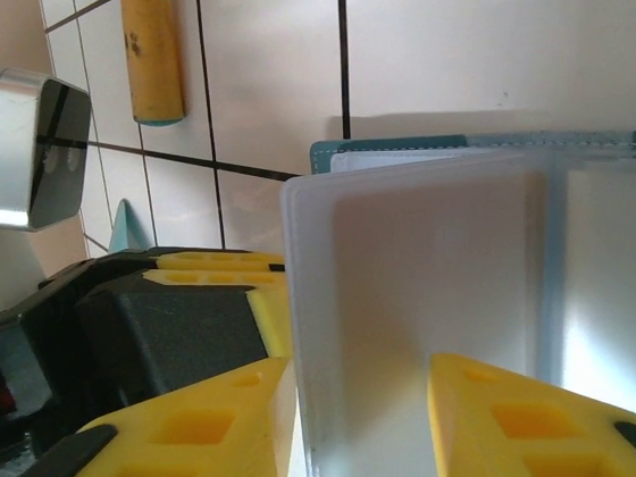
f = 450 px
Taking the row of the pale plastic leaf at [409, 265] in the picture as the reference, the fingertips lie below it.
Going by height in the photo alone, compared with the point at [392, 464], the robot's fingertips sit higher.
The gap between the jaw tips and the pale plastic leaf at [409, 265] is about 26 mm.
